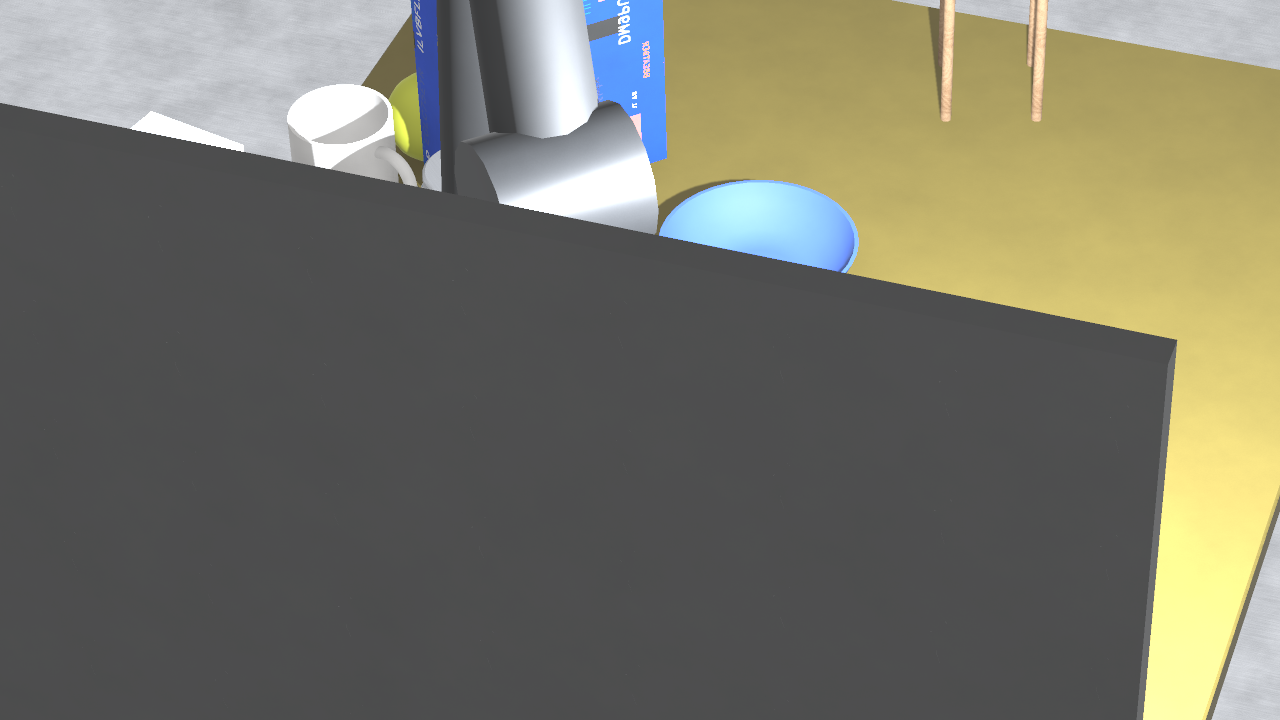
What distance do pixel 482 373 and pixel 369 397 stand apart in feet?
0.256

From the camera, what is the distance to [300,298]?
1.984 metres

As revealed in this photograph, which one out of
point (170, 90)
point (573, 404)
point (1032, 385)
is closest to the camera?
point (1032, 385)

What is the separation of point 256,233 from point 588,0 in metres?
0.811

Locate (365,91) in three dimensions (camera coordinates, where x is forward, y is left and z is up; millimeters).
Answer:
(2802, 211, 206)

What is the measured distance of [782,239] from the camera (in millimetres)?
2769

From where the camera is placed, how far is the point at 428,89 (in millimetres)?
2757

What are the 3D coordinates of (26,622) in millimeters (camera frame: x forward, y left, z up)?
(2244, 377, -162)

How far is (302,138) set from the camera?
2.755 metres

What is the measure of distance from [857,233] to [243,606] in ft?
2.386

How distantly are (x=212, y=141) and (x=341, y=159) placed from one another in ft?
0.570

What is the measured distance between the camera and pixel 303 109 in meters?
2.800

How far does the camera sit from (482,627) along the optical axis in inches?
82.75

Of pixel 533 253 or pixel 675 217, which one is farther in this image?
pixel 675 217

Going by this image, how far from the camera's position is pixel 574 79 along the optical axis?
6.956 ft

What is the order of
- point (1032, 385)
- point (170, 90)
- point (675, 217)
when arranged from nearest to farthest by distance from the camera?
point (1032, 385)
point (675, 217)
point (170, 90)

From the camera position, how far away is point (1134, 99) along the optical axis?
2906 millimetres

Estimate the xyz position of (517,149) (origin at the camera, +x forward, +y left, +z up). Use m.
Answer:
(2.101, 0.071, 0.121)

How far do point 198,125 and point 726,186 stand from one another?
4.808 feet

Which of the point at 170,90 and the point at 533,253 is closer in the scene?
the point at 533,253

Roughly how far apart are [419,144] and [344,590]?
76.9 centimetres

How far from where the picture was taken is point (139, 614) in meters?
2.201
